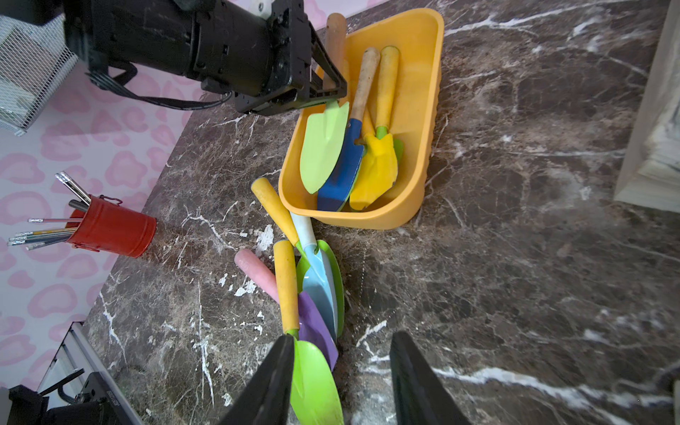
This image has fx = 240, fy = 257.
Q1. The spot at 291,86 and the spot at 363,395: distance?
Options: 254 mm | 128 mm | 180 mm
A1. 254 mm

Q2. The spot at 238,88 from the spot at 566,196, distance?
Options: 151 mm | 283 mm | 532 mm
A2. 283 mm

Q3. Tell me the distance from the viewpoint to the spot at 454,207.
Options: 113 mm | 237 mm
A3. 237 mm

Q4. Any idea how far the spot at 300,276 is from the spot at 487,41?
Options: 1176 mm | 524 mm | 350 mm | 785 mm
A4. 350 mm

